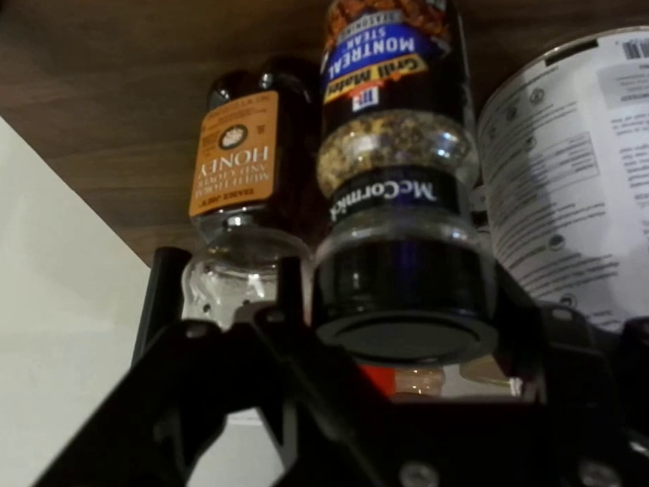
the depth at the white canister at column 605, row 166?
A. 387 millimeters
B. 182 millimeters

B

the depth at pixel column 642, row 116?
A. 105 millimeters
B. 329 millimeters
C. 59 millimeters
D. 186 millimeters

D

the depth at pixel column 554, row 176?
A. 88 millimeters
B. 193 millimeters

B

